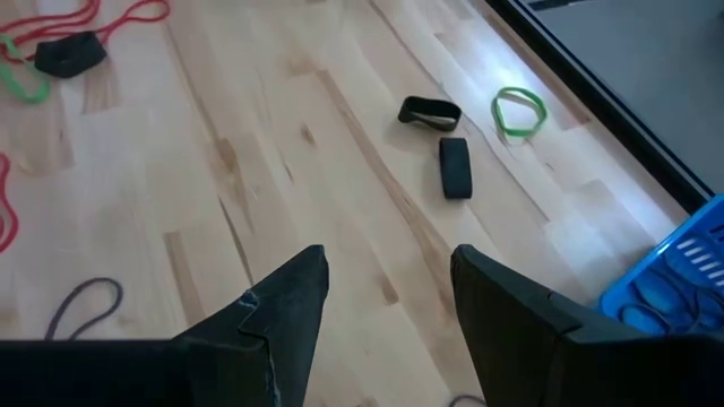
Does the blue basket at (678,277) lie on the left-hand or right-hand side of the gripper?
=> Right, as far as I can tell.
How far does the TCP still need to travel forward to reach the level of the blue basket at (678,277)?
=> About 14.8 cm.
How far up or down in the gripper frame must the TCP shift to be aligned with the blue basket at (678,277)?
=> Target offset 10.0 cm down.
